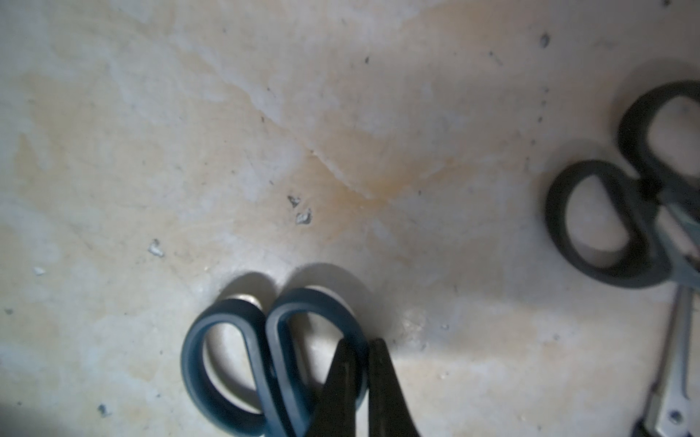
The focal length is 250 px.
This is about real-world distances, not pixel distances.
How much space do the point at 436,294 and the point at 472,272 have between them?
0.047 feet

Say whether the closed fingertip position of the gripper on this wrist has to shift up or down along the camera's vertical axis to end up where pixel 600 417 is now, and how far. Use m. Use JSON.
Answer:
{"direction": "down", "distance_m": 0.028}

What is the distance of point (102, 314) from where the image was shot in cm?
8.9

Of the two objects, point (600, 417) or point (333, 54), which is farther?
point (600, 417)

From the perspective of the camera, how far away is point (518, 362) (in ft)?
0.310

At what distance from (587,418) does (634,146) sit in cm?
10.3

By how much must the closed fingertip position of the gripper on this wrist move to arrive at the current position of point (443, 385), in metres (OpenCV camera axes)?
(0.034, 0.012, 0.001)

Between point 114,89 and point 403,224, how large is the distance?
95mm

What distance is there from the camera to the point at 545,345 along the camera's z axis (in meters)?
0.093

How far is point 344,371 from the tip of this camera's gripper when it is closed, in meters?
0.020

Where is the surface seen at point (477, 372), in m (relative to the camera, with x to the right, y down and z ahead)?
(0.048, 0.057, 0.095)

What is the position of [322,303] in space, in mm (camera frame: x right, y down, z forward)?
(-11, 28, 83)

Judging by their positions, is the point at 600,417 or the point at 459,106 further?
the point at 600,417

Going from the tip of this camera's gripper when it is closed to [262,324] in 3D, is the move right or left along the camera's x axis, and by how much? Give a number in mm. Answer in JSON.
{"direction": "left", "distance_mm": 33}

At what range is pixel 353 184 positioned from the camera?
78 millimetres

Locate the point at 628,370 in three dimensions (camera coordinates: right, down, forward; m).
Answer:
(0.107, 0.057, 0.096)

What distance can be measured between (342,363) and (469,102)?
0.085 m

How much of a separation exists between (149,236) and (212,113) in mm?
45

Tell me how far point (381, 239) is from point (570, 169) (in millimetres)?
62

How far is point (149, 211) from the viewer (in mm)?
80

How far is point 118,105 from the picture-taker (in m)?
0.072

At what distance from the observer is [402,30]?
69 mm

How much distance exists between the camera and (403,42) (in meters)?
0.069

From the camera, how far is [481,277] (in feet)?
0.282

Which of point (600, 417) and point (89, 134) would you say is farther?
point (600, 417)
